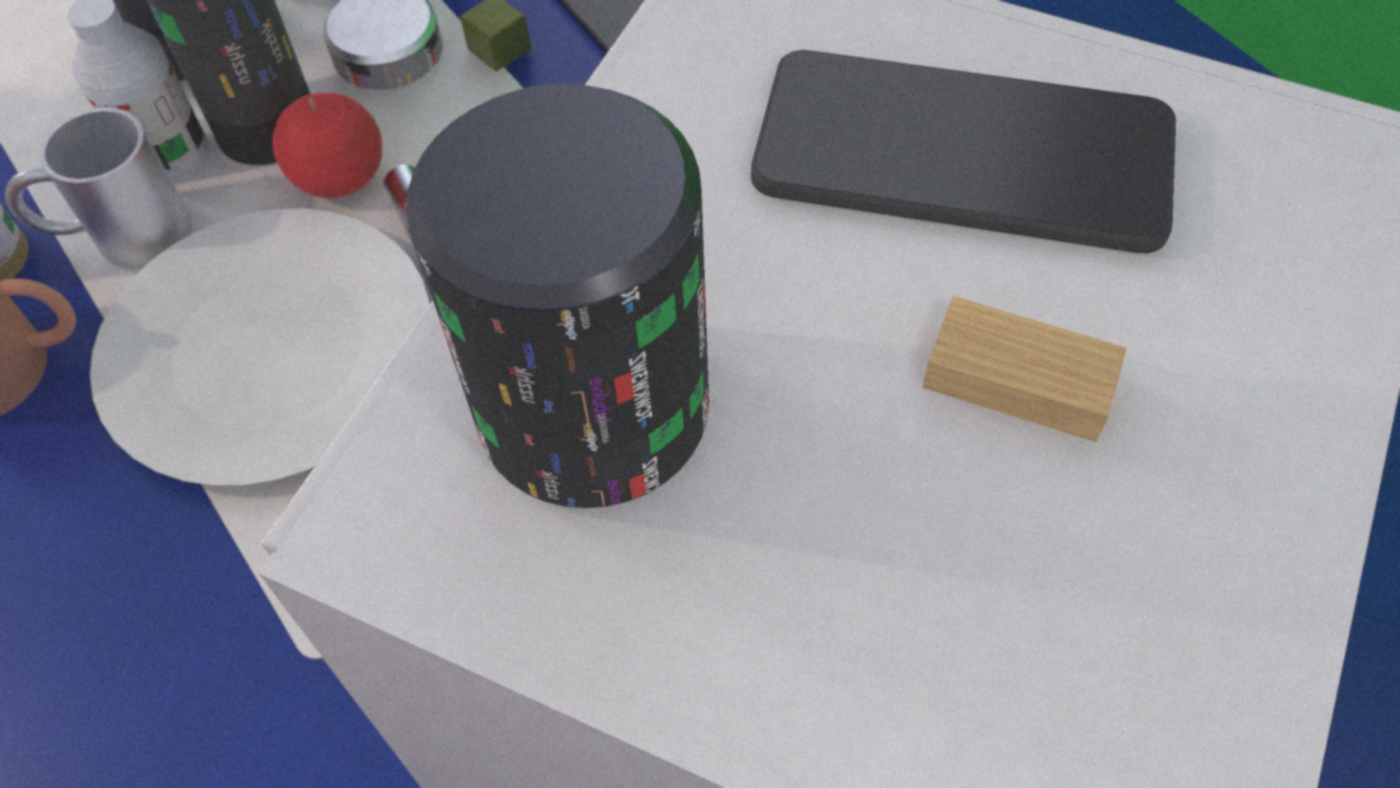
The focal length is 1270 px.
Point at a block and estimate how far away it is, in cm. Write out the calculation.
Pixel: (496, 33)
Opposite edges: (468, 49), (523, 15)
Size in the image = √((523 − 468)² + (49 − 15)²) = 65 px
Actual size ≈ 5.1 cm
Depth = focal length × actual size ÷ size in the image = 1270 × 5.1 ÷ 65 = 99.6 cm
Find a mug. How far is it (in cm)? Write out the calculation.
Pixel: (113, 201)
Opposite edges: (50, 131), (145, 265)
Size in the image = √((145 − 50)² + (265 − 131)²) = 164 px
Actual size ≈ 10.3 cm
Depth = focal length × actual size ÷ size in the image = 1270 × 10.3 ÷ 164 = 79.8 cm
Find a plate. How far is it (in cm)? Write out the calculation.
Pixel: (252, 344)
Opposite edges: (154, 469), (335, 213)
Size in the image = √((335 − 154)² + (469 − 213)²) = 314 px
Actual size ≈ 21.5 cm
Depth = focal length × actual size ÷ size in the image = 1270 × 21.5 ÷ 314 = 87.0 cm
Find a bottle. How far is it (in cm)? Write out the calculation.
Pixel: (136, 84)
Opposite edges: (102, 107), (171, 67)
Size in the image = √((171 − 102)² + (107 − 67)²) = 80 px
Actual size ≈ 5.2 cm
Depth = focal length × actual size ÷ size in the image = 1270 × 5.2 ÷ 80 = 82.5 cm
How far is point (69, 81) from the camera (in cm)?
98.0
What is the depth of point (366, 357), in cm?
82.7
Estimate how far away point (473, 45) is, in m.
0.97
